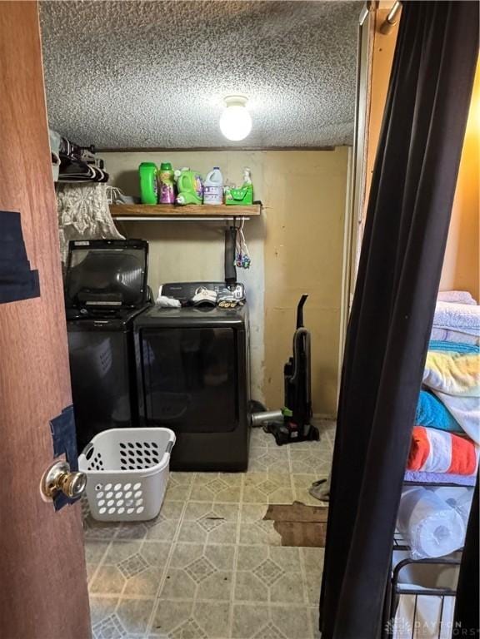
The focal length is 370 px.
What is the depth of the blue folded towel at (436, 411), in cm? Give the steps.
Edges: (414, 420), (462, 430)
Real size ≈ 13.0 cm
Apparent size = √((462 - 414)² + (430 - 420)²) = 49 px
Depth = focal length × real size / apparent size = 370 × 13.0 / 49 = 98.2 cm
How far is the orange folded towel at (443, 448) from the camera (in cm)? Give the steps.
Edges: (410, 448), (478, 458)
Real size ≈ 17.7 cm
Apparent size = √((478 - 410)² + (458 - 448)²) = 69 px
Depth = focal length × real size / apparent size = 370 × 17.7 / 69 = 94.9 cm
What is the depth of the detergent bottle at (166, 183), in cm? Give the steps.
Edges: (165, 162), (168, 205)
Real size ≈ 29.5 cm
Apparent size = √((168 - 165)² + (205 - 162)²) = 43 px
Depth = focal length × real size / apparent size = 370 × 29.5 / 43 = 253.8 cm
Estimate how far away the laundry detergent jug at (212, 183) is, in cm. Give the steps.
Edges: (213, 167), (213, 205)
Real size ≈ 26.1 cm
Apparent size = 205 - 167 = 38 px
Depth = focal length × real size / apparent size = 370 × 26.1 / 38 = 254.1 cm
